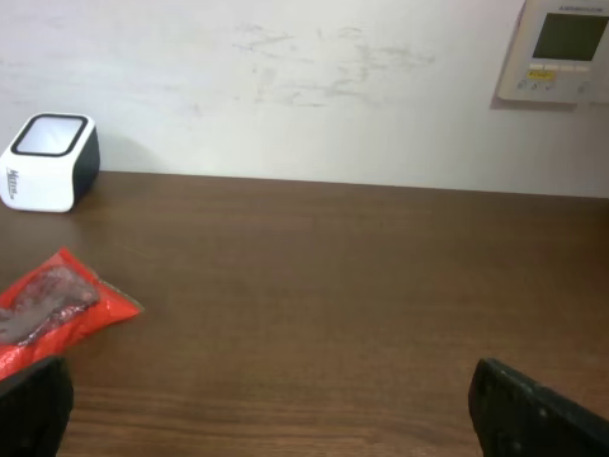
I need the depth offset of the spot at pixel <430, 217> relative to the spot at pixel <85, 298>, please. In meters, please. 0.269
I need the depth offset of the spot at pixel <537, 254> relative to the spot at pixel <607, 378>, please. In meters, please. 0.169
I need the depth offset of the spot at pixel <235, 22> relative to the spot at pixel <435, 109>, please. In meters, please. -0.085
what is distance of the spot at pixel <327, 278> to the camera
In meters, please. 0.422
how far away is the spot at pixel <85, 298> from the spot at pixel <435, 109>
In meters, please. 0.516
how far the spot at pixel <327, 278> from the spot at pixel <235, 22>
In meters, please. 0.349
